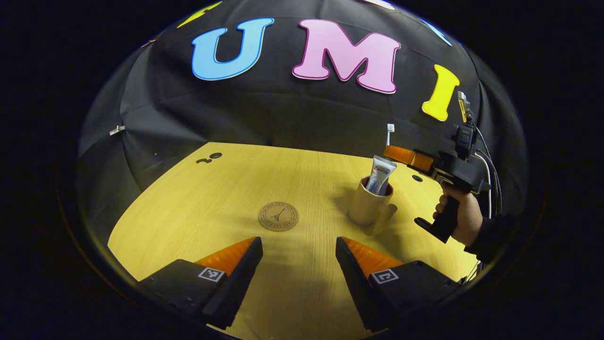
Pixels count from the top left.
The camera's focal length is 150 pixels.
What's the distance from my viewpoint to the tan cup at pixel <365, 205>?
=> approx. 0.28 m
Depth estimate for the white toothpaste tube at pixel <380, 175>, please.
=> approx. 0.25 m
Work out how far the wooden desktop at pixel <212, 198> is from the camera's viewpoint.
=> approx. 0.34 m
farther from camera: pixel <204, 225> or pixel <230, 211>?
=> pixel <230, 211>
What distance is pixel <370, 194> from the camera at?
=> approx. 0.26 m
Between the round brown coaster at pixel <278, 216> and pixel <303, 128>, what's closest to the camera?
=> the round brown coaster at pixel <278, 216>
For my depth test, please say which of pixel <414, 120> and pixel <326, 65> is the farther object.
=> pixel <414, 120>
